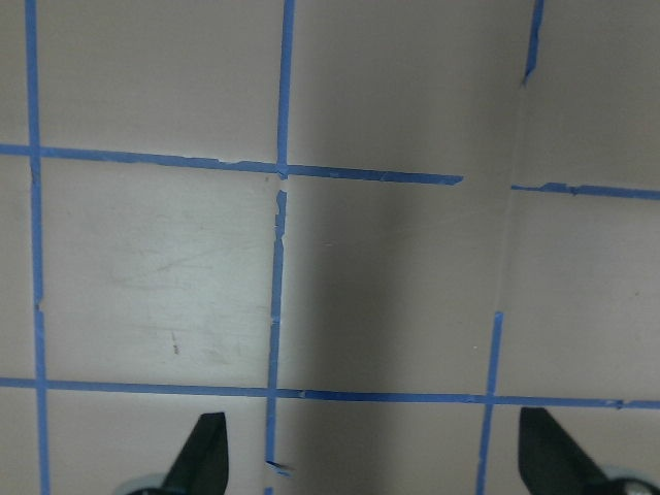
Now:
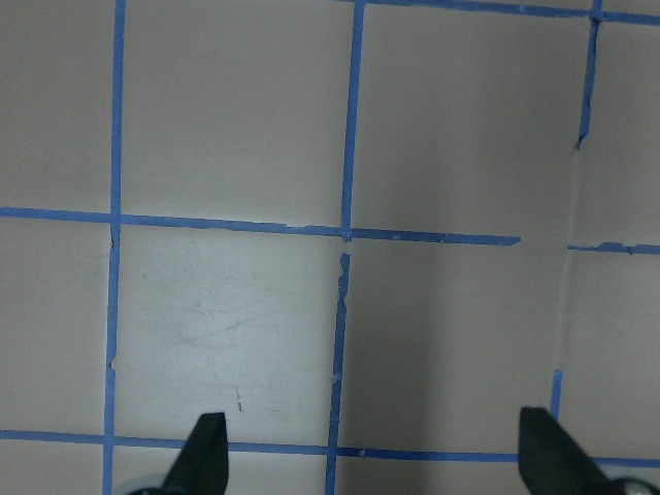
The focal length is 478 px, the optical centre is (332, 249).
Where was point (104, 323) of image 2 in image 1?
[29, 263]
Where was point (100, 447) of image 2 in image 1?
[32, 391]
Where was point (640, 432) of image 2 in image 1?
[578, 372]
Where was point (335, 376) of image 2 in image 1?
[274, 318]
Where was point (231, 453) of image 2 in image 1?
[167, 396]
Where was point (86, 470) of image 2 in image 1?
[17, 414]
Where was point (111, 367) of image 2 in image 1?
[39, 309]
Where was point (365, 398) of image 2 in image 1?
[304, 340]
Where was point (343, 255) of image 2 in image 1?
[280, 192]
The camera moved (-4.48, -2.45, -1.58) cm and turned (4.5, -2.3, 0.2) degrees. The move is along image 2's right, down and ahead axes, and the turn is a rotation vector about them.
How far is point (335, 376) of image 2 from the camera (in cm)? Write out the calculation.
Same point in image 1: (274, 318)
Lens distortion: small
Without the rotation = (274, 318) rotated by (-4.5, 2.3, -0.2) degrees = (293, 357)
Disparity in x = 293 - 335 = -42 px
Pixels from centre = 293 - 332 = -39 px
Depth = (focal length × move right - pixels from centre × move ahead) / disparity = (478 × (-4.48) - (-39) × (-1.58)) / (-42) = (-2141.44 - 61.62) / (-42) = -2203.06 / (-42) = 52.5 cm
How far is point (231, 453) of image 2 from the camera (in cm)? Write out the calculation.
Same point in image 1: (167, 396)
Lens distortion: small
Without the rotation = (167, 396) rotated by (-4.5, 2.3, -0.2) degrees = (185, 437)
Disparity in x = 185 - 231 = -46 px
Pixels from centre = 185 - 332 = -147 px
Depth = (focal length × move right - pixels from centre × move ahead) / disparity = (478 × (-4.48) - (-147) × (-1.58)) / (-46) = (-2141.44 - 232.26) / (-46) = -2373.7 / (-46) = 51.6 cm
